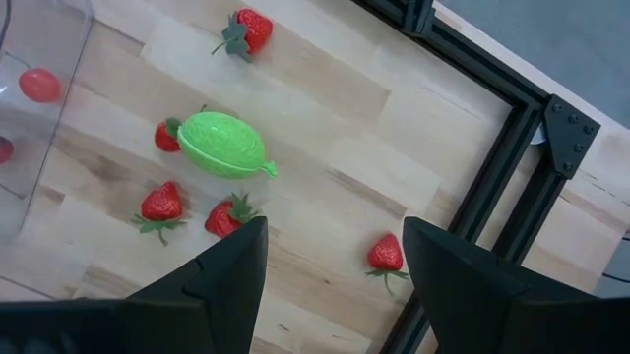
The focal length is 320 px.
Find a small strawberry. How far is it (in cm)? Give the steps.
Pixel: (232, 212)
Endpoints: (206, 231), (247, 203)
Apparent size = sqrt((247 - 206)^2 + (231 - 203)^2) = 50 px
Actual size: about 4.1 cm
Distance from the camera = focal length * actual size / apparent size = 320 * 4.1 / 50 = 26.2 cm
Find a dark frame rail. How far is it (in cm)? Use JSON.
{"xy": [538, 108], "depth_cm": 30.0}
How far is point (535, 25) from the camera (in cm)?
120.9
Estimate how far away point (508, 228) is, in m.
0.32
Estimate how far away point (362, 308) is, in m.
0.31
